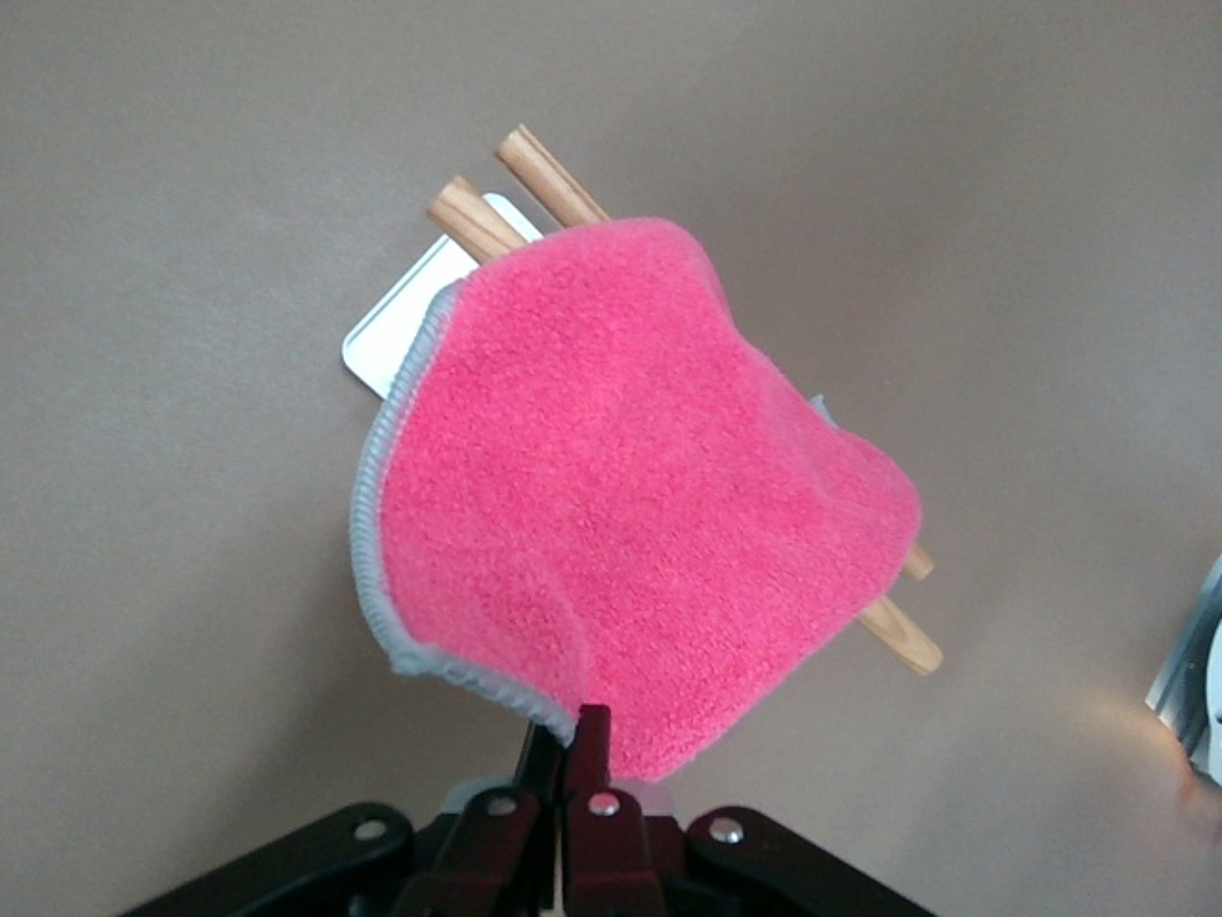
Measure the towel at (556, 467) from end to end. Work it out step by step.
True size ≈ 12.0 cm
Opposite edges: (425, 320), (760, 696)
Size in pixels = √((760 − 425)² + (696 − 320)²) = 504 px
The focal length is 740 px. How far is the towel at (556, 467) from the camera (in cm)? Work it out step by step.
Distance = focal length × true size ÷ size in pixels = 740 × 12.0 ÷ 504 = 17.6 cm
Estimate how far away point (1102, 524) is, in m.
0.500
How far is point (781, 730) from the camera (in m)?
0.394
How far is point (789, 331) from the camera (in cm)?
40.0
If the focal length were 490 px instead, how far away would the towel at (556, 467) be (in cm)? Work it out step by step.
Distance = focal length × true size ÷ size in pixels = 490 × 12.0 ÷ 504 = 11.7 cm
